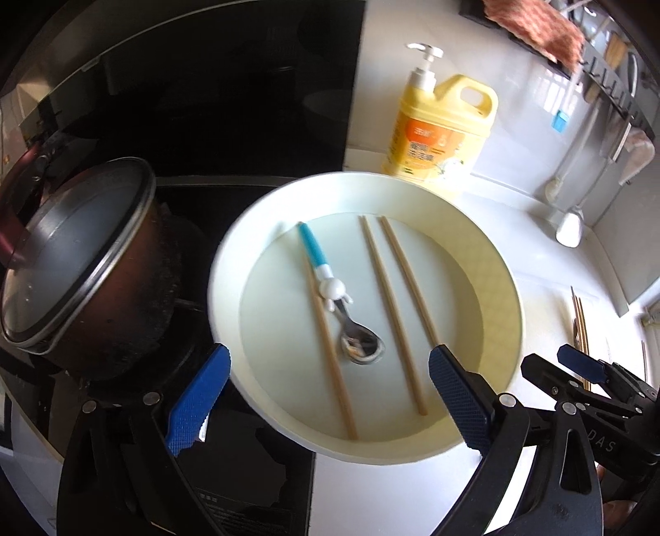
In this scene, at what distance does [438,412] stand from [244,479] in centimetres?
18.4

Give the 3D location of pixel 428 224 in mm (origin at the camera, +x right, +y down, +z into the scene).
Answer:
(124, -65, 298)

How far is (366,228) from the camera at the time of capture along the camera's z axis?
11.76 inches

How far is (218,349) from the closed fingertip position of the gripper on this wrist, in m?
0.059

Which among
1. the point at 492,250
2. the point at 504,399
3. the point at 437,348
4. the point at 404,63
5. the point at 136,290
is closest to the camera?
the point at 504,399

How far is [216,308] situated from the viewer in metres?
0.171

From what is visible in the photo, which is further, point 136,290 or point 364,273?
point 364,273

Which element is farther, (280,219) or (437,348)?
(280,219)

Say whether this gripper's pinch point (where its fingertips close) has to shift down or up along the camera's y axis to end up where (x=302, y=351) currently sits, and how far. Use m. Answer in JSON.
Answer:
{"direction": "down", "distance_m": 0.031}

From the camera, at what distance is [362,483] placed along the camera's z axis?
0.550 feet

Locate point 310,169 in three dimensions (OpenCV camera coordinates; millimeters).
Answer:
(-29, -161, 358)

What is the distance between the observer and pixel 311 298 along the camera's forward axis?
0.242 meters

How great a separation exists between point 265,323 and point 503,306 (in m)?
0.240

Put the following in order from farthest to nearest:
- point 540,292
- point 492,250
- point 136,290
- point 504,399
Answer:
point 540,292, point 492,250, point 136,290, point 504,399

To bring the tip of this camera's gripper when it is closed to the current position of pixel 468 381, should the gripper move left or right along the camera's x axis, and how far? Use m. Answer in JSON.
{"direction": "right", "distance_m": 0.050}

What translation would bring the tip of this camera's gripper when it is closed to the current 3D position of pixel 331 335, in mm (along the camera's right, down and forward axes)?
(1, 18, 91)

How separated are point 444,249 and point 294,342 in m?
0.216

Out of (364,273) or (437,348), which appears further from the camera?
(364,273)

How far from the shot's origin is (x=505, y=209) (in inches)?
16.48

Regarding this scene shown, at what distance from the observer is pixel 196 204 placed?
33.9cm

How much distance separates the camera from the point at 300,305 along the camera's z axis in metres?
0.237

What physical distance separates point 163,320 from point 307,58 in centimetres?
31.6

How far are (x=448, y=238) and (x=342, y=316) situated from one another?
0.169 metres

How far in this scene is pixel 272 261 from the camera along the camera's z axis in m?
0.262

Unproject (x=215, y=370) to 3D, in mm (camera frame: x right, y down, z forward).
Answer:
(-46, 38, 90)

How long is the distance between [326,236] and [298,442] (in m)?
0.217

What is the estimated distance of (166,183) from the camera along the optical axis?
0.367 m
